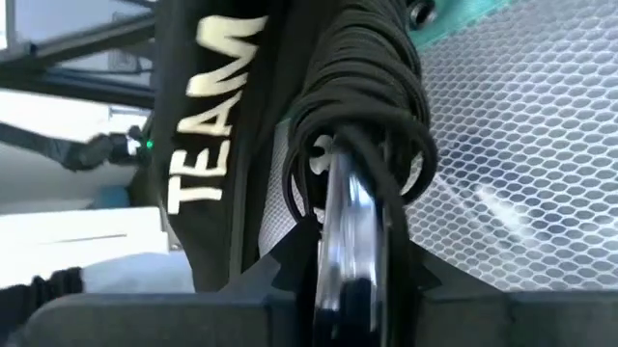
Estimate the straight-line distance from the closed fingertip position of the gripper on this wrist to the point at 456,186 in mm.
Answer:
105

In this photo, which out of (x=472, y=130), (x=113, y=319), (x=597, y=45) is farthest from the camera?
(x=472, y=130)

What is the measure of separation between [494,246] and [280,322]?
163mm

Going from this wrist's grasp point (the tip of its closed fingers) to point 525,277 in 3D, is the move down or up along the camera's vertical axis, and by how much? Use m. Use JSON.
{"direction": "down", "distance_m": 0.032}

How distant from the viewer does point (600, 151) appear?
0.134 m

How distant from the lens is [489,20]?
0.170 m

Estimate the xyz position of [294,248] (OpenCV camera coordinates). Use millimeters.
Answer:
(-4, 18, 77)

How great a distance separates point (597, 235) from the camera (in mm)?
134

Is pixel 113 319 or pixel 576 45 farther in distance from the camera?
pixel 576 45

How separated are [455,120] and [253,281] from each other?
165 mm

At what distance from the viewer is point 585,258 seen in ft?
0.448

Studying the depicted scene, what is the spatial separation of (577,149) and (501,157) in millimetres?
31

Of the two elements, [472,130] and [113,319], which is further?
[472,130]

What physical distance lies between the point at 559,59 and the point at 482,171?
2.46 inches

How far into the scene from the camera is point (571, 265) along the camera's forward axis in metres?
0.140

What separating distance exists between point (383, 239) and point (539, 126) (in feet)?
0.440

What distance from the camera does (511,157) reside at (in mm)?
161

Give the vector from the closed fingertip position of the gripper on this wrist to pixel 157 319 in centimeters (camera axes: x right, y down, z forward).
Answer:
(-2.7, -0.2, -7.4)

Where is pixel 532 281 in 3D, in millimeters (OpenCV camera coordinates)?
(109, 52, 151)

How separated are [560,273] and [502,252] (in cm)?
2.5

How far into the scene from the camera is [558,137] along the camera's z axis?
14.5 cm

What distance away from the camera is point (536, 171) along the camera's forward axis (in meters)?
0.152

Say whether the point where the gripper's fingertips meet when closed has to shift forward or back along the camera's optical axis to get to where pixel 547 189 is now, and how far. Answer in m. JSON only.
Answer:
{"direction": "forward", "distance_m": 0.039}

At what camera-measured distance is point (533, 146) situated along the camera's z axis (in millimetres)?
153

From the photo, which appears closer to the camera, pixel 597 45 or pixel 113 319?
pixel 113 319

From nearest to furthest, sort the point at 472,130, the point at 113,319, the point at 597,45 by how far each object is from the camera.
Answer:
the point at 113,319, the point at 597,45, the point at 472,130

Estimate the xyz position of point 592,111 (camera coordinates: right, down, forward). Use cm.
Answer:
(12.5, -2.8, 13.7)
